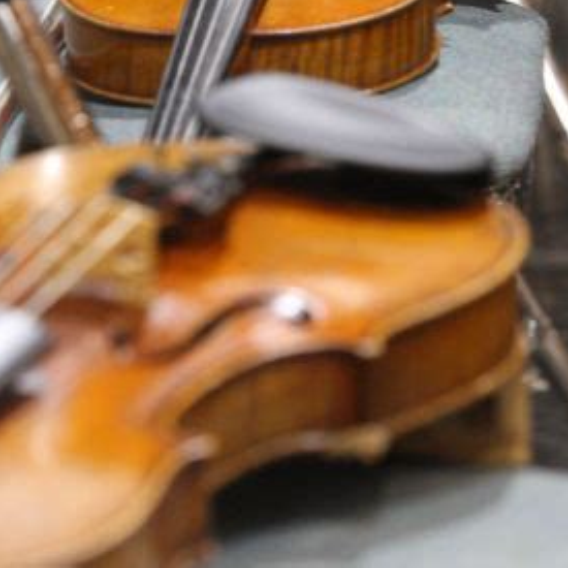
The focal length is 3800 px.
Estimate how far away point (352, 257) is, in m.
1.396
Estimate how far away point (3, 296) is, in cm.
136.2
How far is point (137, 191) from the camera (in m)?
1.396
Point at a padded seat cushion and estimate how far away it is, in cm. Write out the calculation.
Location: (457, 83)
Endpoints: (102, 124), (540, 71)
Apparent span = sqrt((540 - 102)^2 + (124 - 71)^2) = 441 px
Real span: about 20.2 cm
Depth = focal length * real span / apparent span = 3800 * 20.2 / 441 = 174.1 cm
